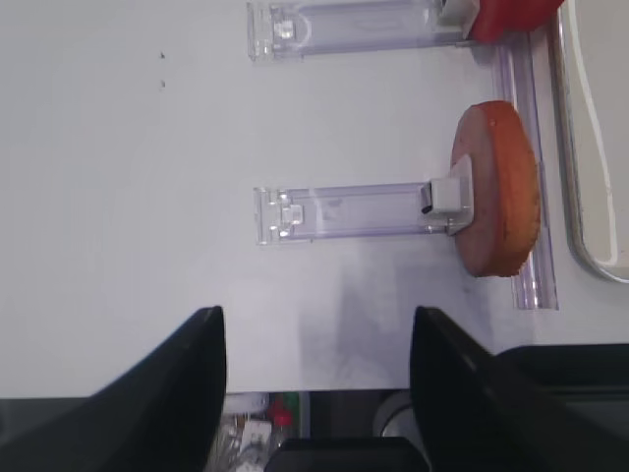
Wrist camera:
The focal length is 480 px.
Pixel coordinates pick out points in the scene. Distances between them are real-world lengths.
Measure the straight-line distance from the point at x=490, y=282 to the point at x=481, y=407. 24.6 cm
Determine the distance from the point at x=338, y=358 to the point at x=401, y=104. 17.4 cm
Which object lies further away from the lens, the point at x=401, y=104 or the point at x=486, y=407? The point at x=401, y=104
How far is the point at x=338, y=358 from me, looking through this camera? 31.2 cm
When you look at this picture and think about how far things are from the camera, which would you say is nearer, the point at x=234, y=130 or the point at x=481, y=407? The point at x=481, y=407
